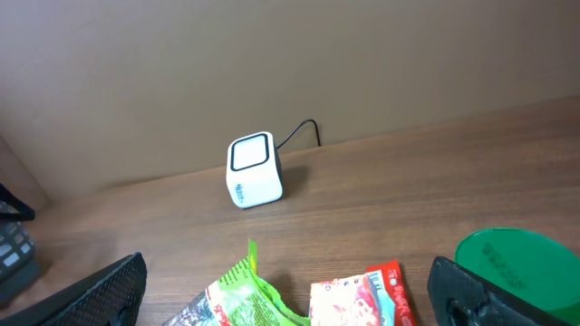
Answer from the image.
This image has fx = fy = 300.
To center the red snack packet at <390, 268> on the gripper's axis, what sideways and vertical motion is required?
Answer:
Right: 10.4cm, then down: 15.1cm
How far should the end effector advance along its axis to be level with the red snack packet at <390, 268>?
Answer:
15.6cm
